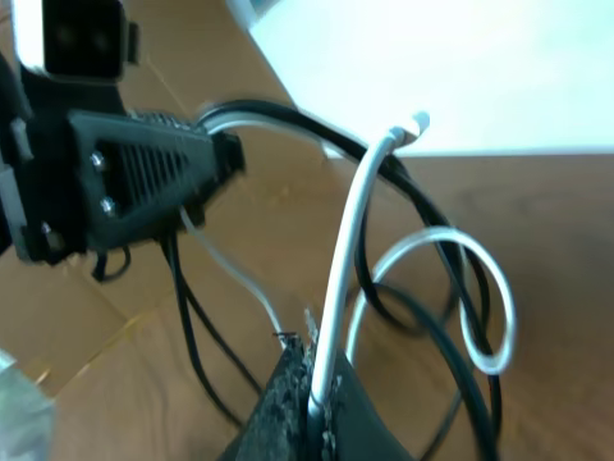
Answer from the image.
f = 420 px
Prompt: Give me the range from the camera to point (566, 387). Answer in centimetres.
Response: 30.6 centimetres

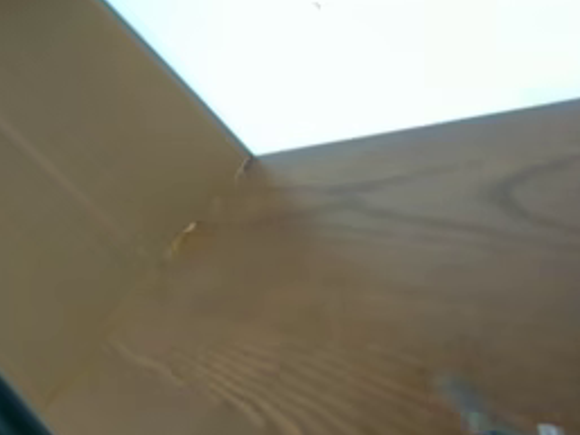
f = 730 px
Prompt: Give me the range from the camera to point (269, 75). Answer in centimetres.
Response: 89.8 centimetres

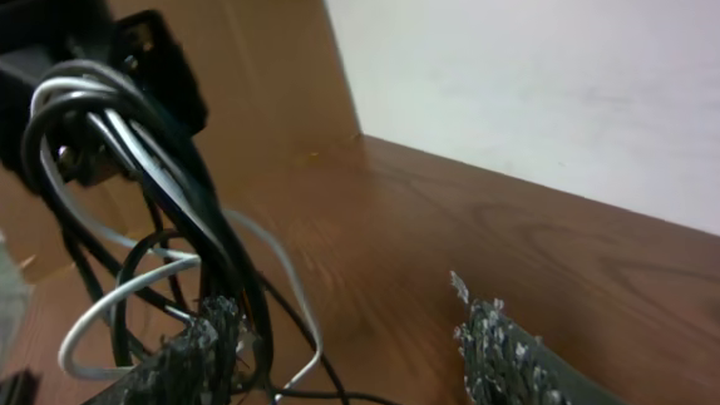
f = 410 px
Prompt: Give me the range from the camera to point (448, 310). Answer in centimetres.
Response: 45.0 centimetres

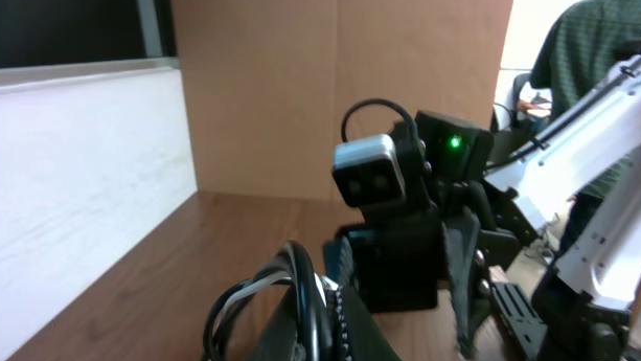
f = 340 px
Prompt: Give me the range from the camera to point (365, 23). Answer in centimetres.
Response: 81.1 centimetres

